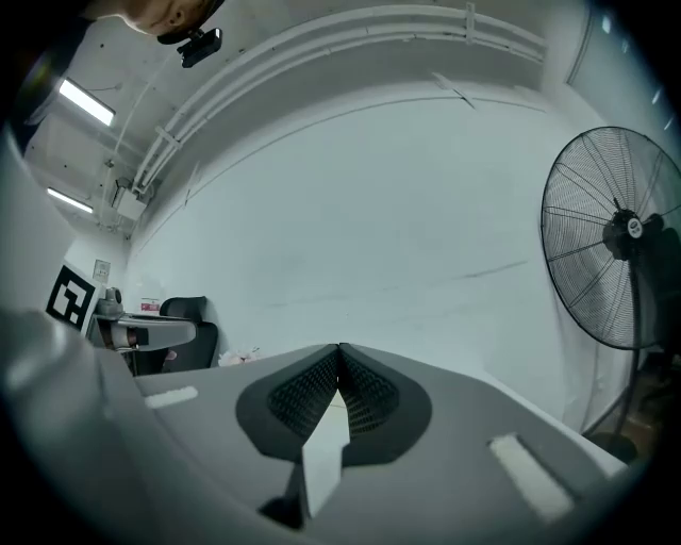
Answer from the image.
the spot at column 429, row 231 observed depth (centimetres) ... 50.1
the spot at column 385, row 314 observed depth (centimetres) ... 48.7
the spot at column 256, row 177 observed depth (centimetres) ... 83.3
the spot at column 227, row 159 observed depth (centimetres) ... 106.8
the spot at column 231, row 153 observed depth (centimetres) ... 107.6
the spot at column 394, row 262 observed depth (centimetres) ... 51.4
